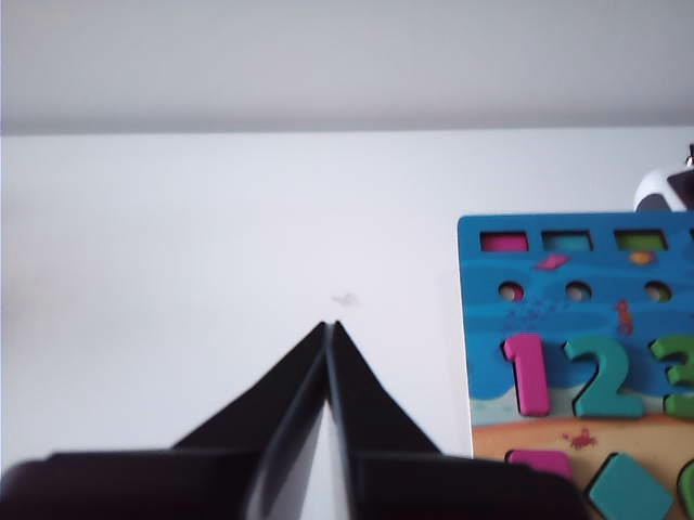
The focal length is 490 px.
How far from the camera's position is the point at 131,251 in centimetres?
40.3

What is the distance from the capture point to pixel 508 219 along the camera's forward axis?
11.50 inches

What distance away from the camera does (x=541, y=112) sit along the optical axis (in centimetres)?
53.4

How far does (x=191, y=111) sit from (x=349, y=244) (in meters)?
0.29

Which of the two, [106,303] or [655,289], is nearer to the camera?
[655,289]

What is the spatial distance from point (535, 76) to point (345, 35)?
0.20 m

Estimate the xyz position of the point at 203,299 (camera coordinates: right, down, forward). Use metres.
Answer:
(-0.109, 0.028, 0.352)

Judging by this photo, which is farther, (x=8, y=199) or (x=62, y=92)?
(x=62, y=92)

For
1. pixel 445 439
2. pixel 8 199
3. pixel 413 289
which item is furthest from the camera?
pixel 8 199

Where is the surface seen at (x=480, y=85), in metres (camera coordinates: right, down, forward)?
(0.131, -0.185, 0.519)

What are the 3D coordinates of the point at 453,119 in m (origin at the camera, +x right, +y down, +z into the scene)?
(0.108, -0.156, 0.544)

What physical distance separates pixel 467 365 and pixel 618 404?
0.07 m

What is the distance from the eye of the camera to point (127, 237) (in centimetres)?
41.9

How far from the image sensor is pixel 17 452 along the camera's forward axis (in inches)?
10.61

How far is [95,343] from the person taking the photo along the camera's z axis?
12.88 inches

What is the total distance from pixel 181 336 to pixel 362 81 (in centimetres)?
33.2

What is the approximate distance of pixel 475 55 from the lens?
19.69 inches

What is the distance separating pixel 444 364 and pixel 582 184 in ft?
0.80

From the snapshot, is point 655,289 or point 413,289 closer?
point 655,289

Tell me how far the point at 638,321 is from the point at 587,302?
24mm

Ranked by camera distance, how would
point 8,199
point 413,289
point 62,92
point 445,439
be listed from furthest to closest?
point 62,92
point 8,199
point 413,289
point 445,439

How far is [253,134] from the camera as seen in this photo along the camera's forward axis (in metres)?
0.55

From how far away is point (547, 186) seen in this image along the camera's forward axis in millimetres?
439
